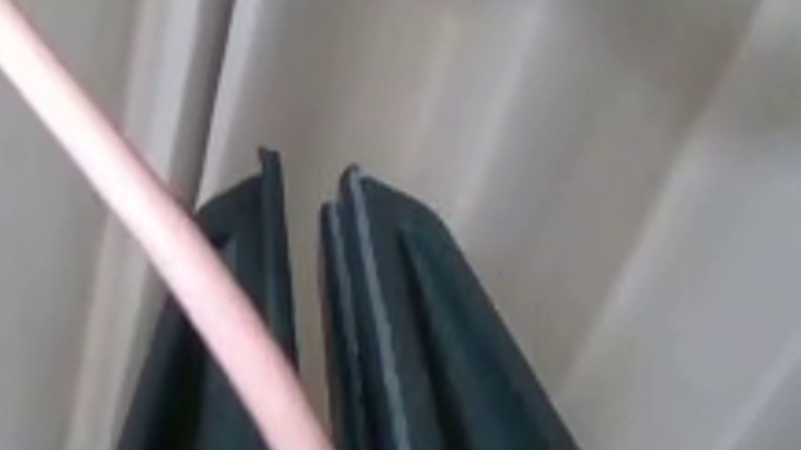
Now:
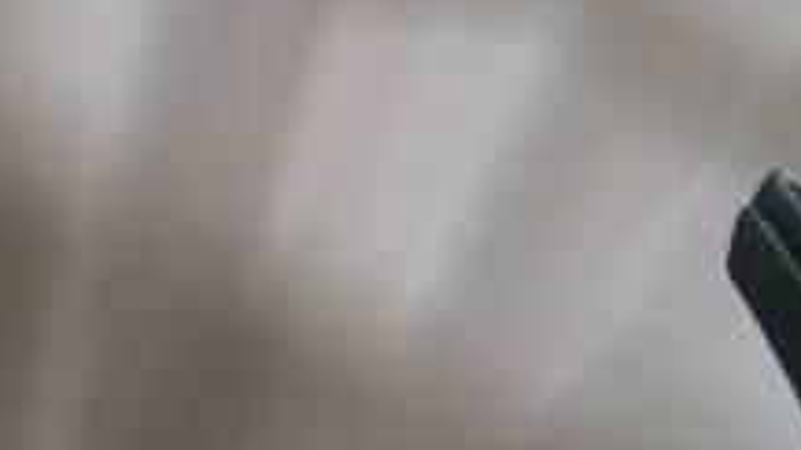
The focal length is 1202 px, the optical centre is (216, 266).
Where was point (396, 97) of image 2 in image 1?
[754, 237]
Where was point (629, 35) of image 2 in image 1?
out of view
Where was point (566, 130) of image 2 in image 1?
out of view
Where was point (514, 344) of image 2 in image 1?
out of view
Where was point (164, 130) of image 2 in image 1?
[515, 242]
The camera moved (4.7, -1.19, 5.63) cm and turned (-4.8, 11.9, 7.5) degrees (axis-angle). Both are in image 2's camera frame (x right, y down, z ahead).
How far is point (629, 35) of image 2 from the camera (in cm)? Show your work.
Match in image 1: out of view, so can't triangulate
Estimated depth ≈ 51.8 cm
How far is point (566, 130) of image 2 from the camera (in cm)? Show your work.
Match in image 1: out of view, so can't triangulate
Estimated depth ≈ 56.2 cm
